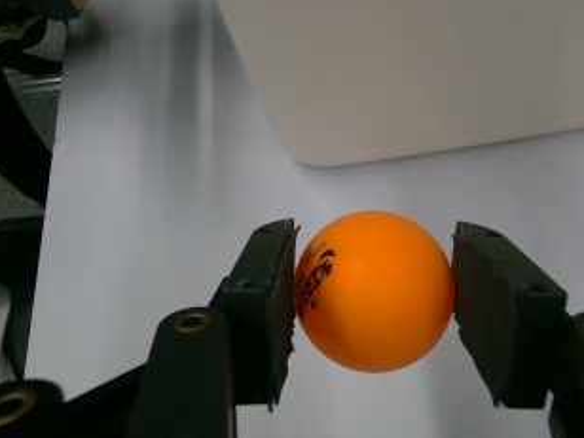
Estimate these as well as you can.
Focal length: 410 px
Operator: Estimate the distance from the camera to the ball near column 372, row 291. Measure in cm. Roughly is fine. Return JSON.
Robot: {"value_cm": 7}
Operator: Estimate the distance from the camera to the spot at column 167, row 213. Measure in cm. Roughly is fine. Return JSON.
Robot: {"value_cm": 27}
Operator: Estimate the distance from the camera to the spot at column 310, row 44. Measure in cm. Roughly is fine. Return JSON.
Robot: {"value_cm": 16}
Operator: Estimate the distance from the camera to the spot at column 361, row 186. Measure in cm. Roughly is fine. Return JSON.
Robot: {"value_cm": 25}
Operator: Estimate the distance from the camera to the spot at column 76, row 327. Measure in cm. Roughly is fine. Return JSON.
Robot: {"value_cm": 25}
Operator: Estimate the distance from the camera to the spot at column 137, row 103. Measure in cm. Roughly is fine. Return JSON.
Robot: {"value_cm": 30}
